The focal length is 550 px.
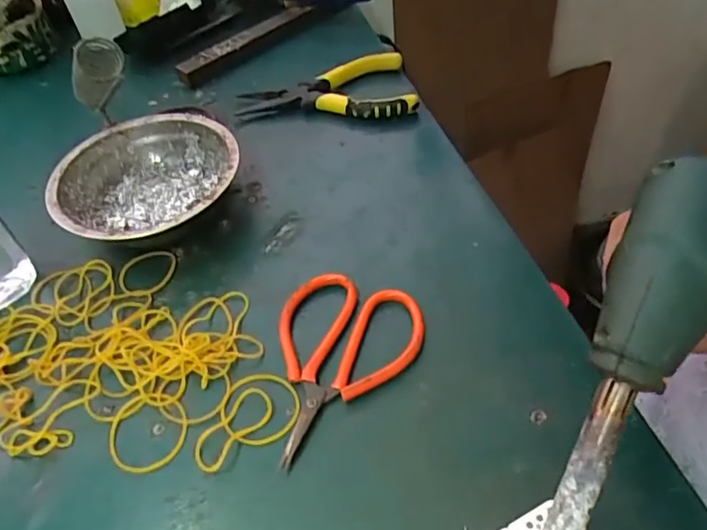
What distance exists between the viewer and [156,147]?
16.51 inches

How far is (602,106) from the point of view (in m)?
0.906

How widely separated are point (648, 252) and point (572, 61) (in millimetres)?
689

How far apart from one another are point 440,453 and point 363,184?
0.661 ft

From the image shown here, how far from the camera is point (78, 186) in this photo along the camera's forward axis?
15.22 inches

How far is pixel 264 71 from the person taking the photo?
502mm

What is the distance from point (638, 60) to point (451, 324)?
2.412ft

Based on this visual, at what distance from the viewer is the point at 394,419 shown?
0.287m

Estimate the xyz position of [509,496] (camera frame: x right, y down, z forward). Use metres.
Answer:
(0.073, 0.108, 0.255)

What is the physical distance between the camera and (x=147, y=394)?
30.2 cm

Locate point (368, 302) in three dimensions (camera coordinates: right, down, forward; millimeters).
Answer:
(9, 23, 329)

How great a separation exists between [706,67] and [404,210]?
0.819 m

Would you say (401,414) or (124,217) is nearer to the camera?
(401,414)

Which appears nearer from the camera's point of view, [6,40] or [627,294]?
[627,294]

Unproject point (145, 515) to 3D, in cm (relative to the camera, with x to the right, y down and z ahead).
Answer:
(-10.1, 12.1, 26.4)

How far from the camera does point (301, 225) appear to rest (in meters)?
0.382

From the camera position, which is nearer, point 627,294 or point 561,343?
point 627,294

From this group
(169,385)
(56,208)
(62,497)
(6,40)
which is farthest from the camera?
(6,40)

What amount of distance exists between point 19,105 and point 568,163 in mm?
836

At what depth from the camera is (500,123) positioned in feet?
2.646

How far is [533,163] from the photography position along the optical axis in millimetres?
915

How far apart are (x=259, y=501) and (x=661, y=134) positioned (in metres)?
1.031

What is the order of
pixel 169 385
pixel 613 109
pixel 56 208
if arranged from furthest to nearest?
pixel 613 109
pixel 56 208
pixel 169 385
